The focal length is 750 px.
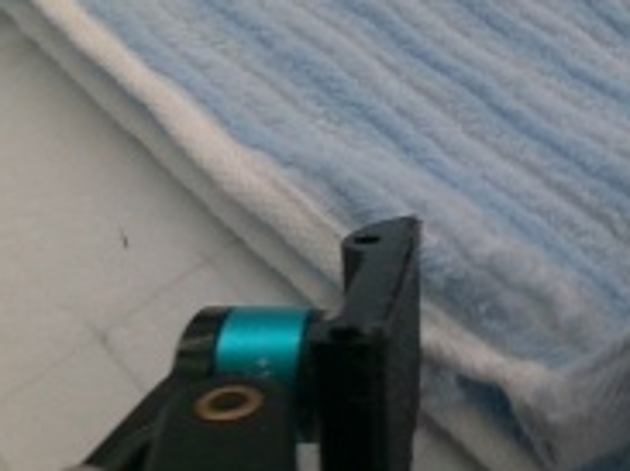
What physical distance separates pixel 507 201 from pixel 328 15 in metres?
0.06

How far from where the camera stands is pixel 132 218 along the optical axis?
136 mm

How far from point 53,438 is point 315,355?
0.198ft

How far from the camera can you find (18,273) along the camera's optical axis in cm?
13.1

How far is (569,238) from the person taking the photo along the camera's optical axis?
0.12 metres

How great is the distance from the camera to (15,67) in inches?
6.26

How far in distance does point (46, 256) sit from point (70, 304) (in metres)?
0.01

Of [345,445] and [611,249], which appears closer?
[345,445]

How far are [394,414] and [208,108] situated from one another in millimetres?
90

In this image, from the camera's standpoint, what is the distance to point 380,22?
0.522 ft

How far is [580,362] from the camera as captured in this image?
92 mm

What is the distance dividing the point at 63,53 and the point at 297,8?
1.82 inches

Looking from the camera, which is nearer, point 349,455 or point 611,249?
point 349,455

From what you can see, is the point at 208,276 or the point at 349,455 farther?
the point at 208,276

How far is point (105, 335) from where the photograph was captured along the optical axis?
124 millimetres

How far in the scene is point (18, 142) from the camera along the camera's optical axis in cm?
14.8

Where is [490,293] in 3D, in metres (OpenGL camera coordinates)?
(0.025, -0.008, -0.103)

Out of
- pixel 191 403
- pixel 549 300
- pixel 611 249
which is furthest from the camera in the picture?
pixel 611 249

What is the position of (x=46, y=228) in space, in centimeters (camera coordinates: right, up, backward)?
(-4.3, 0.1, -13.6)

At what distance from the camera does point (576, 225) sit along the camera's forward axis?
0.13 m

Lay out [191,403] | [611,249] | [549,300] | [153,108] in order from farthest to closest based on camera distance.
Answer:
[153,108], [611,249], [549,300], [191,403]

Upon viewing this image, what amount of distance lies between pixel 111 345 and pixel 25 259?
2.3cm

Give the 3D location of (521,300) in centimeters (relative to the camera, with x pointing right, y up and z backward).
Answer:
(2.9, -0.9, -10.2)
